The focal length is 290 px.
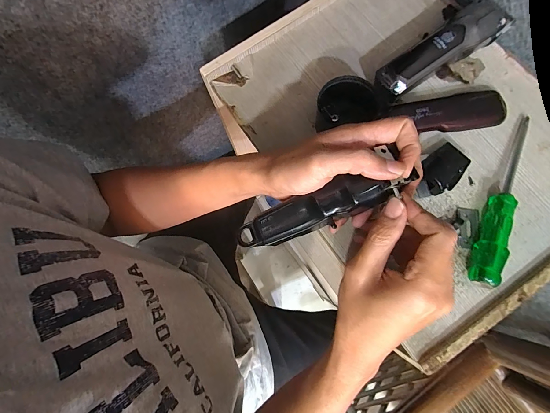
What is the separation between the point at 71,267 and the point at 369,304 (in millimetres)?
243

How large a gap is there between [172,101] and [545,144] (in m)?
0.529

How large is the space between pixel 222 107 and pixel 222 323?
13.11 inches

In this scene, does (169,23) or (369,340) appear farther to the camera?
(169,23)

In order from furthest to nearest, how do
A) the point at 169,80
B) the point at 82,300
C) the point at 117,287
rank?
the point at 169,80 → the point at 117,287 → the point at 82,300

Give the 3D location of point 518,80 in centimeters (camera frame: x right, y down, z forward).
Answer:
(27.4, -14.2, 32.8)

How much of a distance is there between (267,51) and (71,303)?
33.5 cm

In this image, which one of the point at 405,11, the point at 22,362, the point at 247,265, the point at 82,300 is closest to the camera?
the point at 22,362

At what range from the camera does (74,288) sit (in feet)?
0.753

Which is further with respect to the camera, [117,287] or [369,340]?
[117,287]

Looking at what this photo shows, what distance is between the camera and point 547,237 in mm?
288

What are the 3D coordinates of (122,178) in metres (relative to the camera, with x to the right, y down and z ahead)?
(-0.191, -0.035, 0.364)

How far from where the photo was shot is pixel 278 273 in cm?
115.2

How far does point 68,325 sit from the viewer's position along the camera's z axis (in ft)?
0.687

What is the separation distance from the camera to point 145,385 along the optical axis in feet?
0.768

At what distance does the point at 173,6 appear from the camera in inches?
14.98

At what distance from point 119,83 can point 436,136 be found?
432 mm

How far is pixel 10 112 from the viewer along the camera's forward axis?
36.2 centimetres

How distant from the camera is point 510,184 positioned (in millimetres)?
303

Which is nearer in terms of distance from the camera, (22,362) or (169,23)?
(22,362)

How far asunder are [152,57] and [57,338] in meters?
0.382

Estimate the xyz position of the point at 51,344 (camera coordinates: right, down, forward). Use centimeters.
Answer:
(-14.8, 9.1, 19.3)

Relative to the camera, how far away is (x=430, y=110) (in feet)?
1.014
